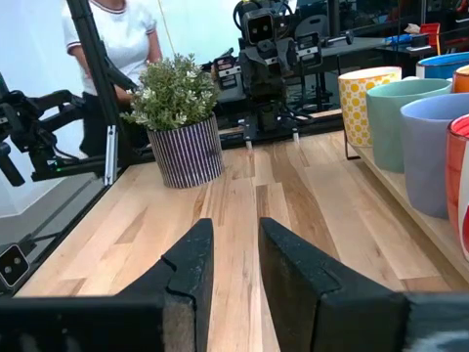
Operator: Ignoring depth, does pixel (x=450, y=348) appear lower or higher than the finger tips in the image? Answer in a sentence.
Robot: Pixel (x=450, y=348) is lower in the image.
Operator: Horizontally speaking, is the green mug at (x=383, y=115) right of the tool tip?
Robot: Yes
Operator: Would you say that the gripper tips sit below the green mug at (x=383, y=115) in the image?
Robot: Yes.
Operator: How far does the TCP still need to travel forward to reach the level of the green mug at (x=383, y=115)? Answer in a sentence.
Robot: The along-axis distance from the fingertips to the green mug at (x=383, y=115) works out to 0.276 metres.
